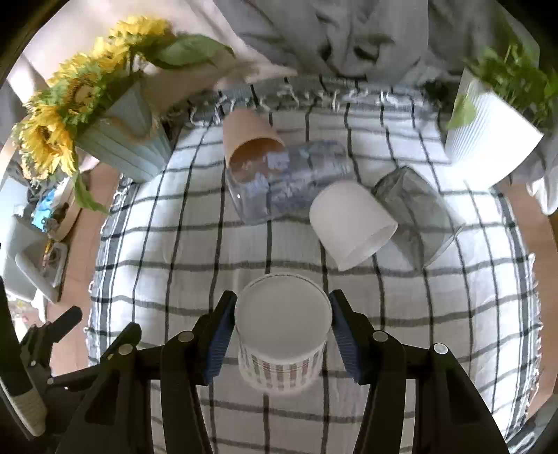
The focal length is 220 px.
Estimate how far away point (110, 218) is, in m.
0.30
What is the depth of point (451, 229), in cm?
15.5
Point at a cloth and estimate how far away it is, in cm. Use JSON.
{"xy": [195, 251], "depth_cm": 24.6}
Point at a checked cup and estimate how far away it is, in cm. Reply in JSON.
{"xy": [281, 332], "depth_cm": 9.5}
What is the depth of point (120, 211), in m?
0.30
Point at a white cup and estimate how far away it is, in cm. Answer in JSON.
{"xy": [352, 225], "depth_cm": 16.4}
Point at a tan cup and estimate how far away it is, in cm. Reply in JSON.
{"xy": [249, 138], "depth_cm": 20.7}
